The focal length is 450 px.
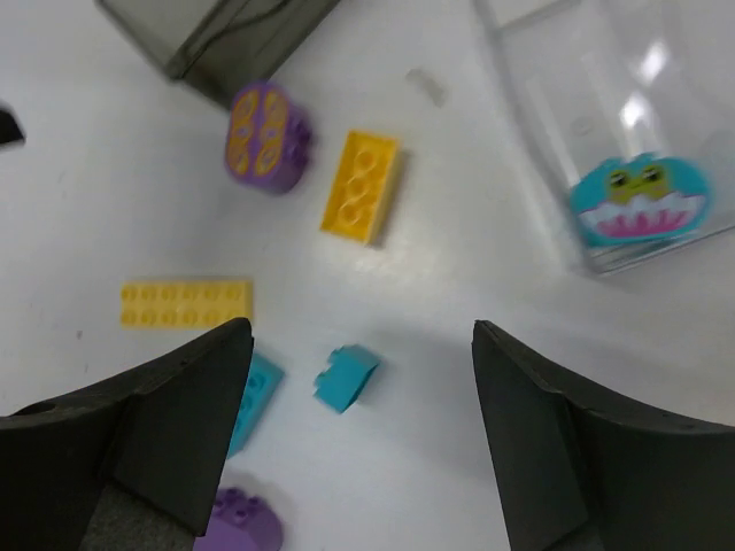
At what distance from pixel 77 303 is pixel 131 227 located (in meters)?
0.071

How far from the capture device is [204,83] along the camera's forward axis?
0.858 feet

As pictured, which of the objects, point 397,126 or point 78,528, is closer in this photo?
point 78,528

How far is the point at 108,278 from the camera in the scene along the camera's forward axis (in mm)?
323

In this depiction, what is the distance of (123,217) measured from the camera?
32.2cm

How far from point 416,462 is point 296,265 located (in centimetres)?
14.2

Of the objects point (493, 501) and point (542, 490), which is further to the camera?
point (493, 501)

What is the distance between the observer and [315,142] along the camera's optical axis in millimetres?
292

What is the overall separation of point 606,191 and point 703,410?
130 mm

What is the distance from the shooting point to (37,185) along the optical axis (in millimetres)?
340

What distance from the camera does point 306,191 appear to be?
292 mm

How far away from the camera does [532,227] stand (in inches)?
10.25

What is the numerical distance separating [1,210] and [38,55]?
12.3 centimetres

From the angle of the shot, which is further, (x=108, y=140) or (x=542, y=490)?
(x=108, y=140)

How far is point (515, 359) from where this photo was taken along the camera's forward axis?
0.348 ft

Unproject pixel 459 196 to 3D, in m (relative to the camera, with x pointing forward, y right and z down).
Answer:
(0.270, 0.049, -0.045)

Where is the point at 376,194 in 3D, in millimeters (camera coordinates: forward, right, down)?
(263, -1, -45)

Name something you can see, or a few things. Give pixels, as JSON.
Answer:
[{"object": "clear bin", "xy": [574, 92]}]
